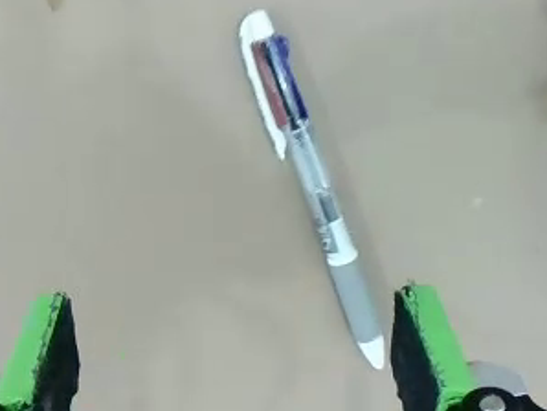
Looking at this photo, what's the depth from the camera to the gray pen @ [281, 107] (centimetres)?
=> It's 21.7 centimeters away.
